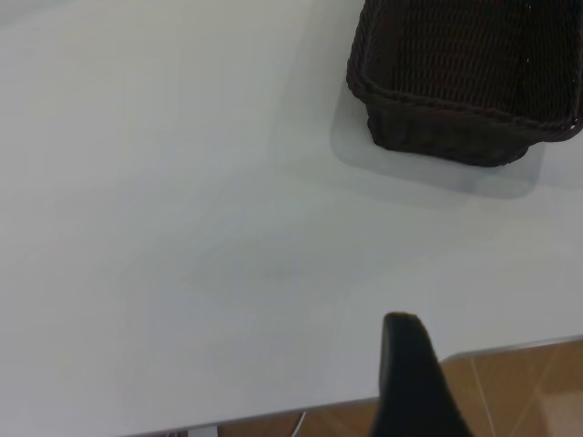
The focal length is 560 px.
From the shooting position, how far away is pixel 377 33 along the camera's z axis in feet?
1.665

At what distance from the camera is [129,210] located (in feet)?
1.738

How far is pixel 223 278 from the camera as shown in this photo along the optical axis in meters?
0.500

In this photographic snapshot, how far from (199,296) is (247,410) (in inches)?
4.19

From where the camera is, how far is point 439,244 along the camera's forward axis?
513 mm

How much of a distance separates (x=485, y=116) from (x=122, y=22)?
1.370ft

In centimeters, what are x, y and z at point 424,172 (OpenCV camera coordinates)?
(12.4, -5.2, 54.7)

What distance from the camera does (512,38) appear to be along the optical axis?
60.0 centimetres

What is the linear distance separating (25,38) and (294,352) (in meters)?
0.461

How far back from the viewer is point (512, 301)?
490mm

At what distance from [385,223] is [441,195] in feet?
0.205

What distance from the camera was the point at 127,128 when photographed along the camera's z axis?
570mm

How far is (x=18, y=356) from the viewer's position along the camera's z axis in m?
0.471

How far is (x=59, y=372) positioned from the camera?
0.465m

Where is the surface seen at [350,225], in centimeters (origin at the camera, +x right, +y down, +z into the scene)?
(4.9, 0.0, 52.2)

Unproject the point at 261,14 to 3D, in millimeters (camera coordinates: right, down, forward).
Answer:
(-41, -240, 637)

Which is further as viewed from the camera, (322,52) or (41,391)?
(322,52)

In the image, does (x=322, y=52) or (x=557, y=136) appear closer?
(x=557, y=136)

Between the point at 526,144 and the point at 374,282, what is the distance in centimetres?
17.7

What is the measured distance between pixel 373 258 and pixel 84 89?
0.351m

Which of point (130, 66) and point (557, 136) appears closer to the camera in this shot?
point (557, 136)
